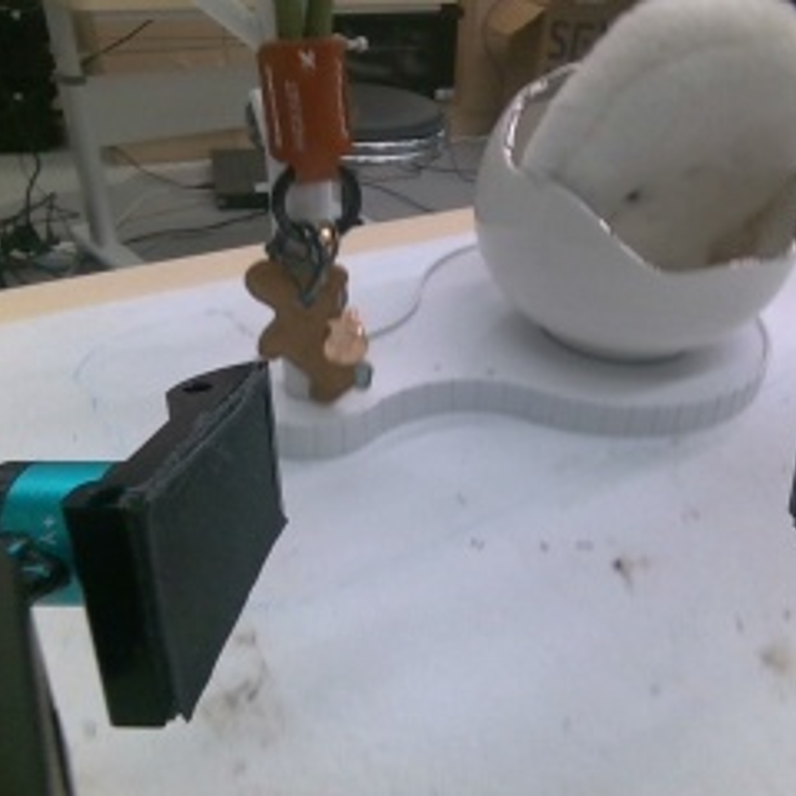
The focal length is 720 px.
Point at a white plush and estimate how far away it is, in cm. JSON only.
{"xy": [701, 104], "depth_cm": 24.3}
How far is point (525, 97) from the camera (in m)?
0.292
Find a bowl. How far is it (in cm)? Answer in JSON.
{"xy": [628, 310], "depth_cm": 26.7}
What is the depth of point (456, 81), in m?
2.762
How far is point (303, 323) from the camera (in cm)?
24.6
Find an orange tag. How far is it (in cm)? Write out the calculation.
Location: (300, 61)
Edge pixels: (300, 42), (310, 181)
Span in the image = √((310 - 300)² + (181 - 42)²) = 139 px
Actual span ≈ 3.9 cm
Distance = focal length · actual span / span in the image = 720 · 3.9 / 139 = 20.2 cm
